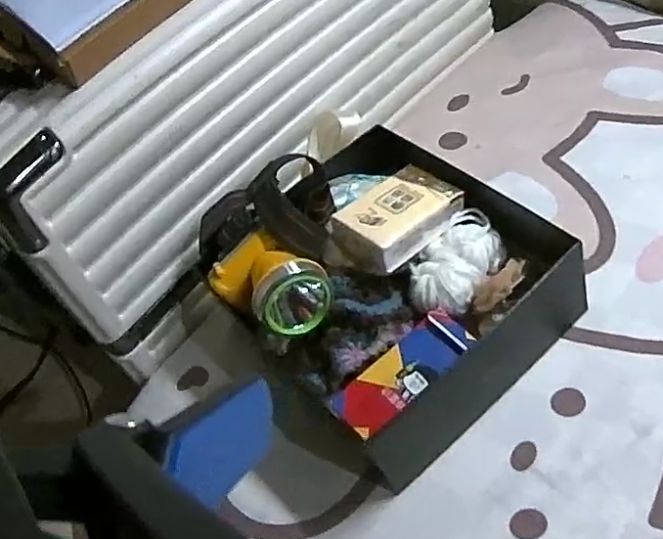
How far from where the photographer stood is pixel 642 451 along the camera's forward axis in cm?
38.7

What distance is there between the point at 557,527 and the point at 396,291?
0.608 feet

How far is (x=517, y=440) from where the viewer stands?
1.370ft

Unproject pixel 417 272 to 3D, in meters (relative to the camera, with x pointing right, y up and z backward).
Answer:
(0.056, -0.002, -0.475)

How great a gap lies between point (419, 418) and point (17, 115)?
1.057 ft

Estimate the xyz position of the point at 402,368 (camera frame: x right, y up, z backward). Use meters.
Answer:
(0.042, -0.060, -0.441)

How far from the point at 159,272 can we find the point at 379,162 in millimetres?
187

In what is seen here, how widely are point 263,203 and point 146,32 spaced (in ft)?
0.465

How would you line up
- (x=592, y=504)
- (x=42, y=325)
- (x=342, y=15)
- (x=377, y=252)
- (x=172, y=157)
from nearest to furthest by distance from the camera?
(x=592, y=504)
(x=377, y=252)
(x=172, y=157)
(x=342, y=15)
(x=42, y=325)

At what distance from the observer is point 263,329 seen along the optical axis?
1.488 feet

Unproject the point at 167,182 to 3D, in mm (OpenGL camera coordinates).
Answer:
(-116, 58, -500)

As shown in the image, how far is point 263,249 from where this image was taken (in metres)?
0.468

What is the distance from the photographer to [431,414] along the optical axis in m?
0.396

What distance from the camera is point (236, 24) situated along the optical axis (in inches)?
19.07

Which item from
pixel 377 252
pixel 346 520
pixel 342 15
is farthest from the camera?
pixel 342 15

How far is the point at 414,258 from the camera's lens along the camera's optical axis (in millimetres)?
480

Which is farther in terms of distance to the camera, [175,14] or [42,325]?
[42,325]

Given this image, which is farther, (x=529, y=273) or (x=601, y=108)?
(x=601, y=108)

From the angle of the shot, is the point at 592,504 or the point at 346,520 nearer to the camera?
the point at 592,504

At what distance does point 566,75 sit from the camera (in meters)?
0.610

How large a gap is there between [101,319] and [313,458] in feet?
0.597

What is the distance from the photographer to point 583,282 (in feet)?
1.417

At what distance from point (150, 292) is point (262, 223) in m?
0.120
